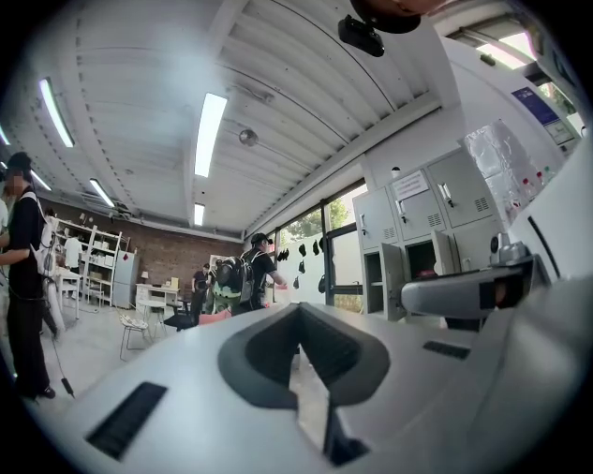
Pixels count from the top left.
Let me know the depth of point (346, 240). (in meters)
2.01 meters.
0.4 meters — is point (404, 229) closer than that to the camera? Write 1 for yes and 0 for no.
0
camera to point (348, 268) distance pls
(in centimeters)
188 centimeters.
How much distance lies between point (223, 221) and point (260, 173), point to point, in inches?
96 inches.
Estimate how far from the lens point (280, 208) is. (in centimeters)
301 centimeters.
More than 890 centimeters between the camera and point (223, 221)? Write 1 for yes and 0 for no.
0
